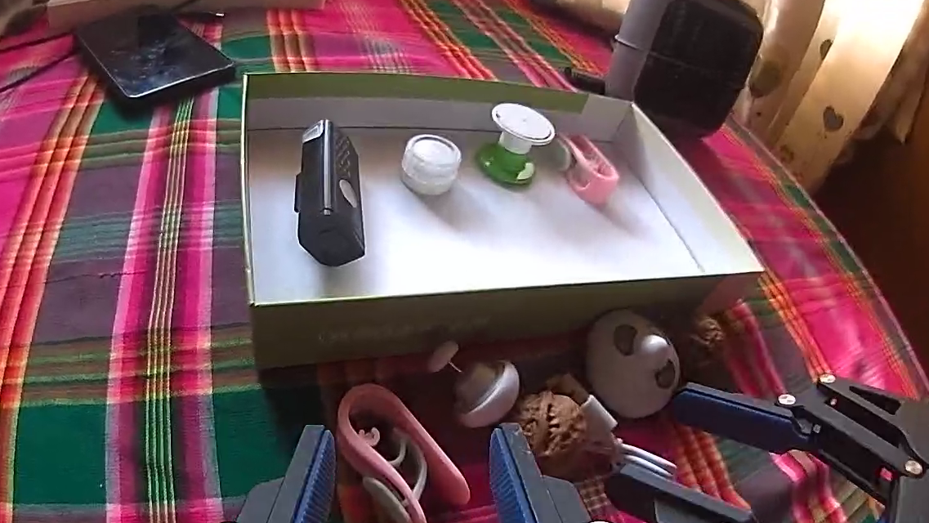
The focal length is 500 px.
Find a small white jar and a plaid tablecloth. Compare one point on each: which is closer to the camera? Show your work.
Small white jar: pixel (428, 163), depth ≈ 22.7 cm
Plaid tablecloth: pixel (2, 328), depth ≈ 15.2 cm
Compare the depths: 15.2 < 22.7
Closer to the camera: plaid tablecloth
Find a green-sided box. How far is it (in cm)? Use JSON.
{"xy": [493, 312], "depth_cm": 17.4}
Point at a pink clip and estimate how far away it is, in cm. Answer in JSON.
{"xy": [402, 462], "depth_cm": 15.7}
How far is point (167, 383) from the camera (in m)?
0.158
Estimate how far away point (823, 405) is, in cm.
14.3
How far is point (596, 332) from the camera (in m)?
0.192
